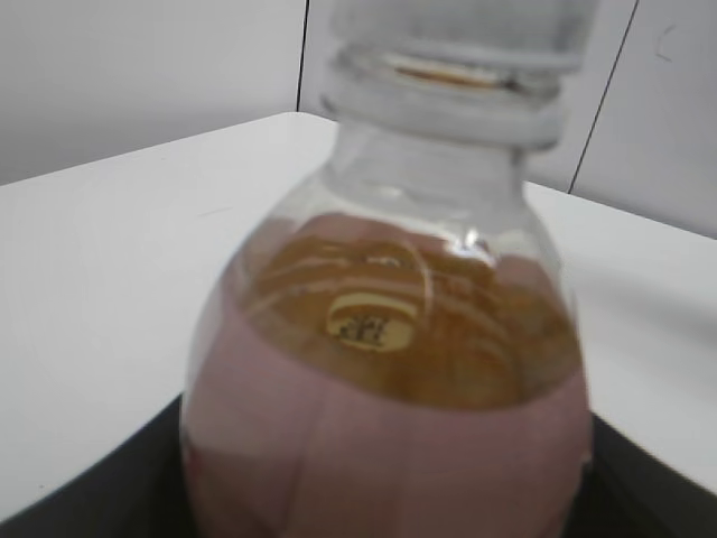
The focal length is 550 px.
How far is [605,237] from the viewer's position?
1.794 feet

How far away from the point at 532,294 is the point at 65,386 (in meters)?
0.32

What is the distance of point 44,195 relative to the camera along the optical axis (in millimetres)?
450

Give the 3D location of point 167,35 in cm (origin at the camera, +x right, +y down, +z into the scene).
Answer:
(-20.5, -23.1, 59.6)

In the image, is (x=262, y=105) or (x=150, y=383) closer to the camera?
(x=150, y=383)

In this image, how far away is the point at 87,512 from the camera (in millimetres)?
68

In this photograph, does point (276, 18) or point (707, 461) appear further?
point (276, 18)

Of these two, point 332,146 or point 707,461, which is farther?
point 332,146

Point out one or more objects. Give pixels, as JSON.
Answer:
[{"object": "bottle", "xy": [385, 370]}, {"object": "cap", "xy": [459, 28]}]

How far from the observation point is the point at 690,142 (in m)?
0.57

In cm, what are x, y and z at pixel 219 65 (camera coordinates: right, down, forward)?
(-16.7, -22.2, 66.4)

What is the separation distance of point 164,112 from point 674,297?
55.1 centimetres

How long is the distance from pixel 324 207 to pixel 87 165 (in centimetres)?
22.3

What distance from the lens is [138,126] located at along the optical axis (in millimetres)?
618

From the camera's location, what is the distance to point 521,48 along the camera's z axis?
1.961ft

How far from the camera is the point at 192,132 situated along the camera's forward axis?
2.225 ft

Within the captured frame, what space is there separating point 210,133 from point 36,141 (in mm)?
177

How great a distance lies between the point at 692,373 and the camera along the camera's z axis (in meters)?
0.37
